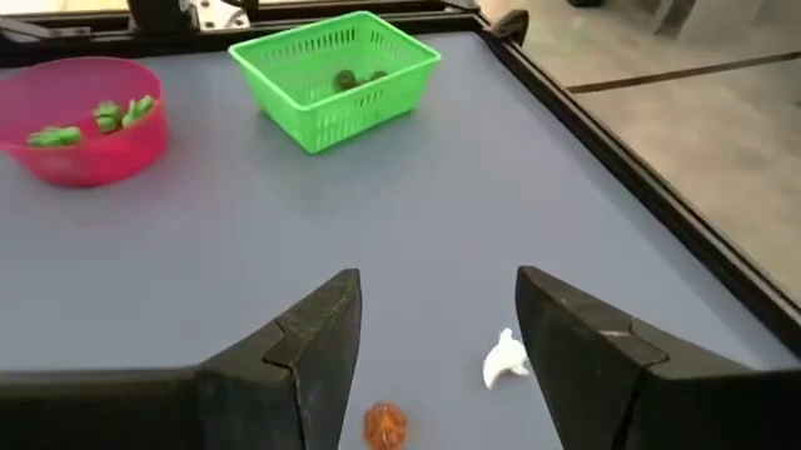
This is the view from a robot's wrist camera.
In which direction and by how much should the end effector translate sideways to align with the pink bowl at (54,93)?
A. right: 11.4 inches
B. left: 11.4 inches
B
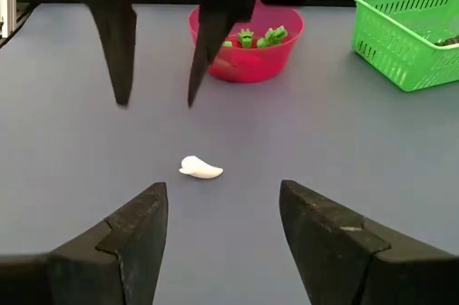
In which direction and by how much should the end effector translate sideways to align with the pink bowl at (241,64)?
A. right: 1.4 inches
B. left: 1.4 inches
A
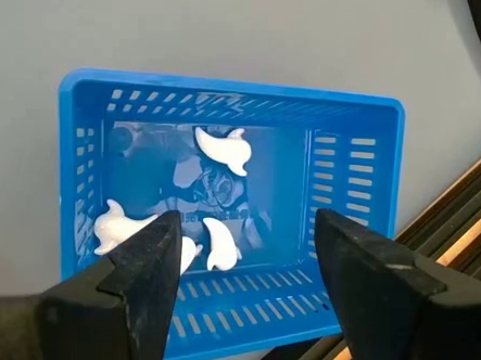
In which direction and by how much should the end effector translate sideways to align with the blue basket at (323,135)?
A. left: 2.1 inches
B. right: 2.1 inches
B
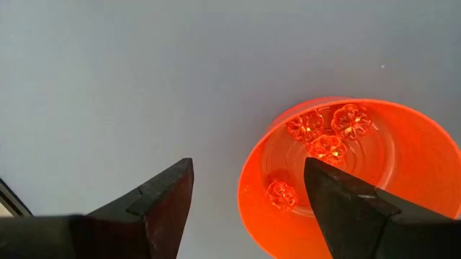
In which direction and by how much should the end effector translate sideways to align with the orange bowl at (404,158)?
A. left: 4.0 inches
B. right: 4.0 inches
B
